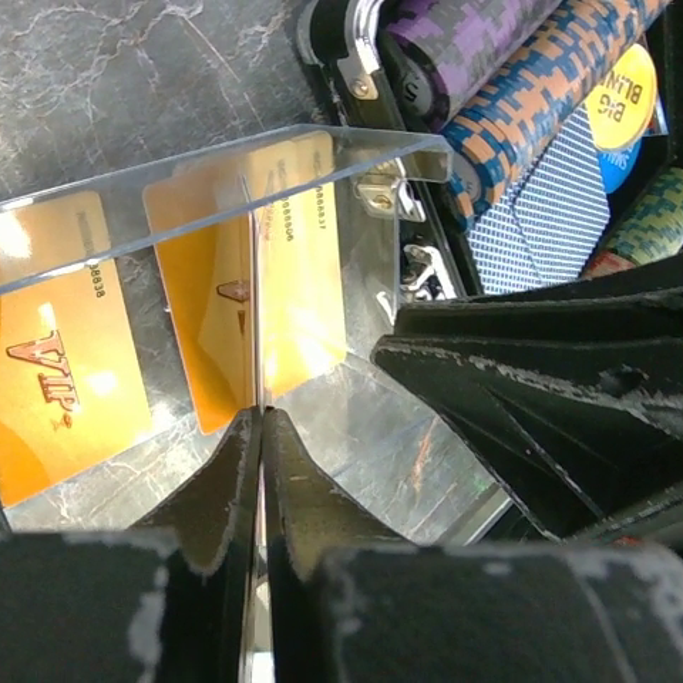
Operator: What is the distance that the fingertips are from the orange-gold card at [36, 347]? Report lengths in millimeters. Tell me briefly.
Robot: Looks like 74 mm.
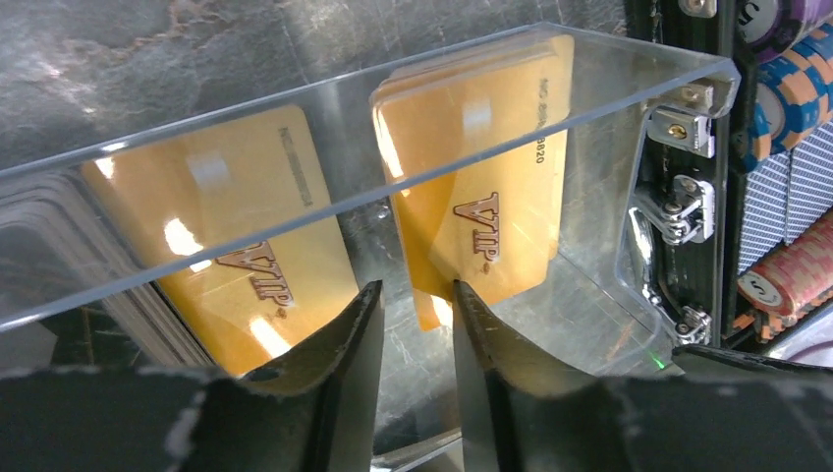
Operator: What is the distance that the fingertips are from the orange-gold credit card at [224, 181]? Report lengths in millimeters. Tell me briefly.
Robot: Looks like 73 mm.
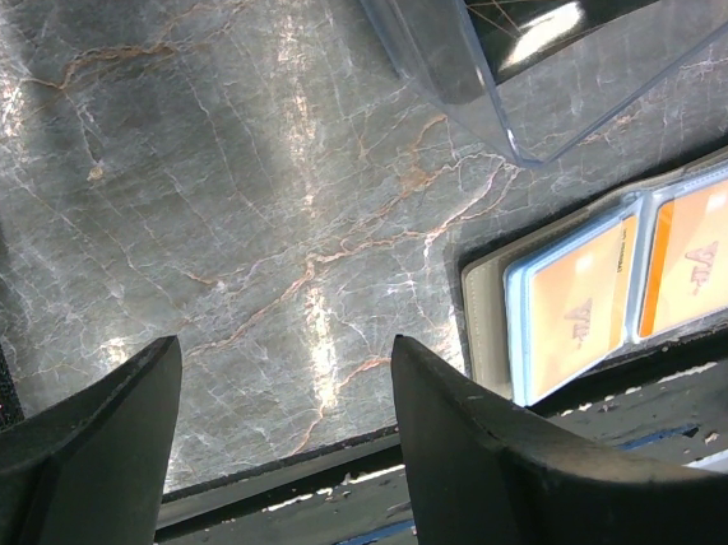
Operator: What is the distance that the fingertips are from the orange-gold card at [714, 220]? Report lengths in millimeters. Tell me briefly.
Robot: Looks like 208 mm.
